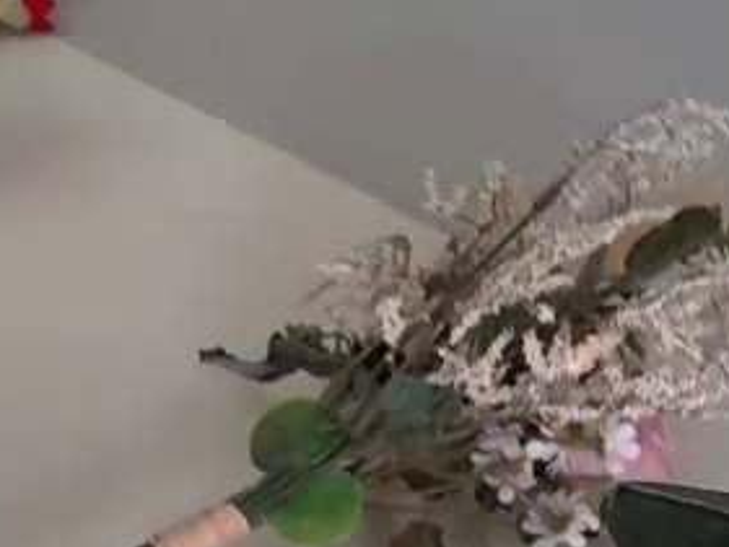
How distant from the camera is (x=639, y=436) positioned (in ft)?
0.89

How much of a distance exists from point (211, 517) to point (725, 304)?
0.457ft

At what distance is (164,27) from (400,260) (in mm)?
278

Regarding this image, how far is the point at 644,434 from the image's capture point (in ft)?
0.89

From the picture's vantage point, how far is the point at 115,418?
314mm

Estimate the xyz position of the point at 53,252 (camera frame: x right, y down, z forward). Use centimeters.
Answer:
(-11.5, -0.8, 37.5)

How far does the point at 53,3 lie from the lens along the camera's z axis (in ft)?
1.67

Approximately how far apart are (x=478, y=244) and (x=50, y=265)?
0.524 feet

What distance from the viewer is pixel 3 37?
1.635 ft

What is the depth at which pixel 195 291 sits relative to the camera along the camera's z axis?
370mm

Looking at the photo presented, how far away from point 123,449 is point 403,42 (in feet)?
1.03

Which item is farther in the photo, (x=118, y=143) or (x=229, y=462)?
(x=118, y=143)

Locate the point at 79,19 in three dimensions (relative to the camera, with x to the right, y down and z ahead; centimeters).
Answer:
(-14.4, -12.8, 52.5)

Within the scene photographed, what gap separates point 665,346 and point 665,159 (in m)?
0.07

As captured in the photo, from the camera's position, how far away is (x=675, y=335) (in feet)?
0.89

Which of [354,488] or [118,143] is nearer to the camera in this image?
[354,488]

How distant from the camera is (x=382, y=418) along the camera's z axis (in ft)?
0.89

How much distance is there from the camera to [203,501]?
0.964 ft

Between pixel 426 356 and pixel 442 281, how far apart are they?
0.04m

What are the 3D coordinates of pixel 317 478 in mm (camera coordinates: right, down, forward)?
(-12, 53, 263)
